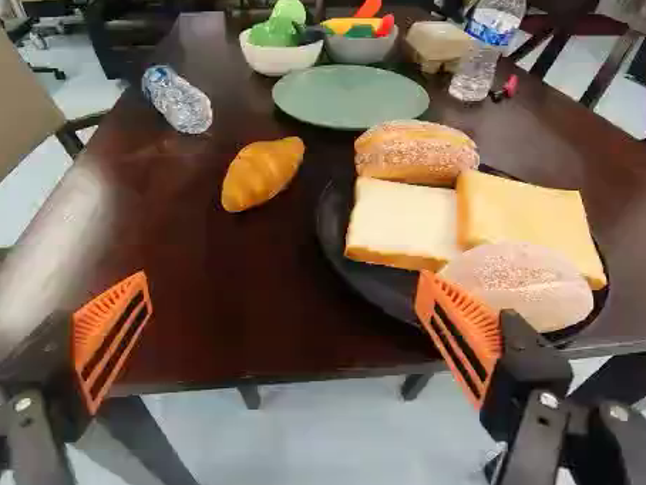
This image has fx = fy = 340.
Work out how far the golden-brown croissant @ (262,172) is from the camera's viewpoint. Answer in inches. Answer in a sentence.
The golden-brown croissant @ (262,172) sits about 14.0 in away.
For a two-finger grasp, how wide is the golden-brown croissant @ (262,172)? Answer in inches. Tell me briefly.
Around 2.5 in across.
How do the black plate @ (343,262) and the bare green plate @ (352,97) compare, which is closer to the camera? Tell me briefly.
Looks like the black plate.
